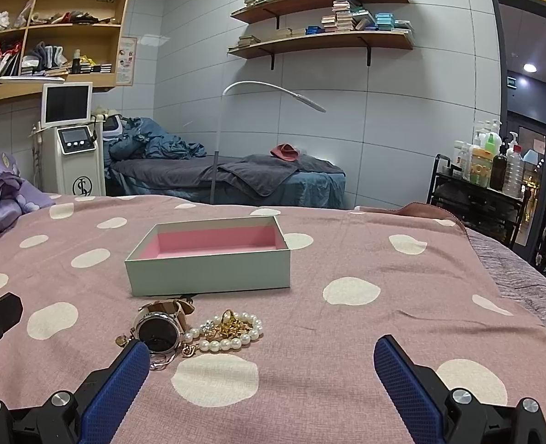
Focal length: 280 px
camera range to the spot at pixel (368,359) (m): 0.197
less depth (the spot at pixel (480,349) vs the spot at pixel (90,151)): spot at pixel (480,349)
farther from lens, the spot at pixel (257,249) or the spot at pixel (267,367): spot at pixel (257,249)
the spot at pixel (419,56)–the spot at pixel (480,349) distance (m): 1.484
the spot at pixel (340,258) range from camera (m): 0.400
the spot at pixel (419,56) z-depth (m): 1.140
